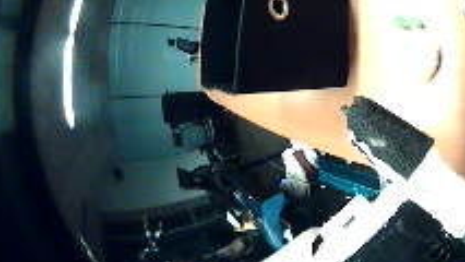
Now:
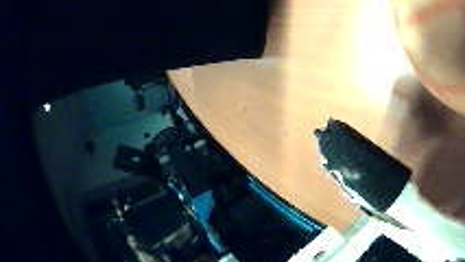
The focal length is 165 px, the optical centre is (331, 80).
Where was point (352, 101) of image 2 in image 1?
[386, 93]
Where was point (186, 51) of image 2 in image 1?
[328, 80]
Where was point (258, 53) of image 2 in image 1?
[345, 82]
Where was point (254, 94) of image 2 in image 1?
[340, 102]
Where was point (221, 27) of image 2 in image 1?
[337, 72]
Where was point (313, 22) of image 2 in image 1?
[369, 69]
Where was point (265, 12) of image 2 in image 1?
[347, 66]
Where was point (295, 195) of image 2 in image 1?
[362, 153]
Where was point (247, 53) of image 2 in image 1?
[343, 82]
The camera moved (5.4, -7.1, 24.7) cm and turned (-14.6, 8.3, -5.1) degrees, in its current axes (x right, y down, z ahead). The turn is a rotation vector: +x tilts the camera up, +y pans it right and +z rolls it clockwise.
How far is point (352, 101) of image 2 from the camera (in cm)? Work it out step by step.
In image 1: (386, 93)
Lens distortion: small
Without the rotation = (386, 93) rotated by (14.6, -8.3, 5.1) degrees = (361, 55)
Disparity in y = 55 - 101 = -46 px
Pixels from centre = 55 - 80 = -25 px
Depth = (focal length * move down - pixels from centre * move ahead) / disparity = (165 * (-7.1) - (-25) * 24.7) / (-46) = (-1171.5 - (-617.5)) / (-46) = -554 / (-46) = 12.0 cm
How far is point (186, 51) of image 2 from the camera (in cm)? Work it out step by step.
In image 1: (328, 80)
Lens distortion: too large to triangulate
Estimated depth: about 9.7 cm
